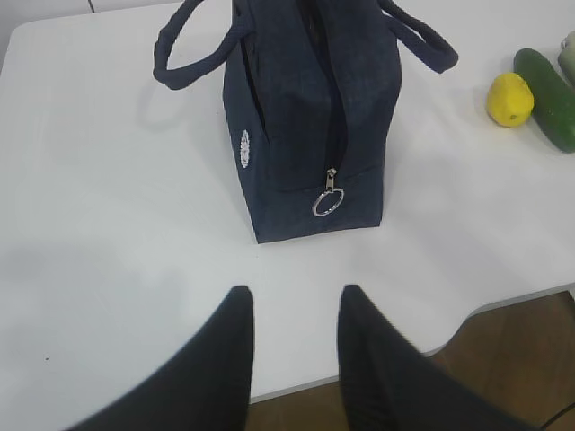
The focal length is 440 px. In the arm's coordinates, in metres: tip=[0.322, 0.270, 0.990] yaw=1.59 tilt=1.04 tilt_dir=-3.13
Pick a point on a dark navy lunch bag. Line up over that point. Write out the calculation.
Dark navy lunch bag: pixel (310, 118)
Spot straight below the gripper: below the image
Error right in the image ≈ 0.013 m
Error up in the image ≈ 0.188 m
Image right, in the arm's axes = (cos(yaw), sin(yaw)) = (cos(1.59), sin(1.59)) = (-0.019, 1.000)
Image up, in the arm's axes = (-sin(yaw), cos(yaw)) = (-1.000, -0.019)
Move = error right × image right + error up × image up = 0.013 × (-0.019, 1.000) + 0.188 × (-1.000, -0.019) = (-0.188, 0.009) m
Goal = tip + move = (0.322, 0.270) + (-0.188, 0.009) = (0.134, 0.279) m
Distance to move = √((-0.188)² + 0.009²) = 0.188 m
Lined up before moving (within 0.02 m)? 0.188 ≥ 0.02, so no
